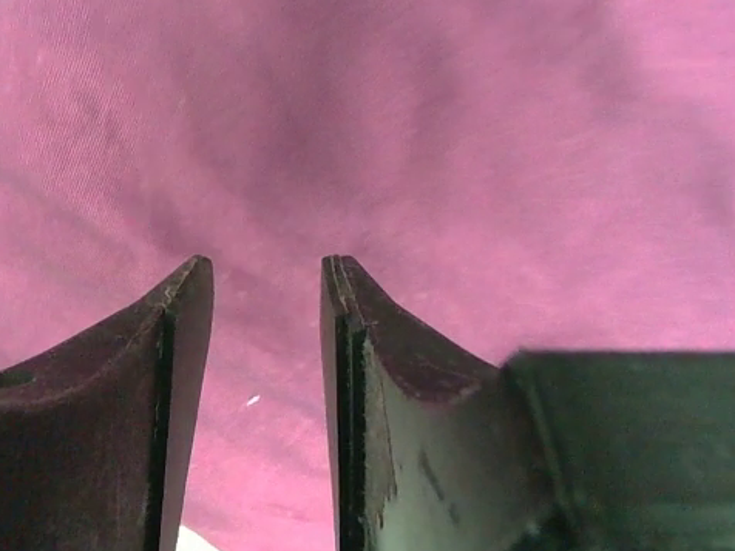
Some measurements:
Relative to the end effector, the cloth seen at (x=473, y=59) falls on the right.
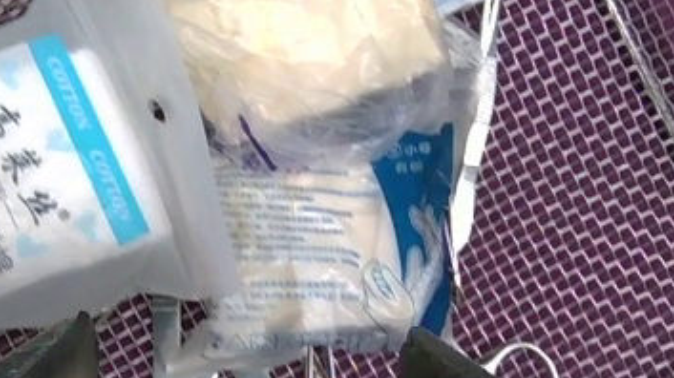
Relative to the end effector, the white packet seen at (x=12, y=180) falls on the left.
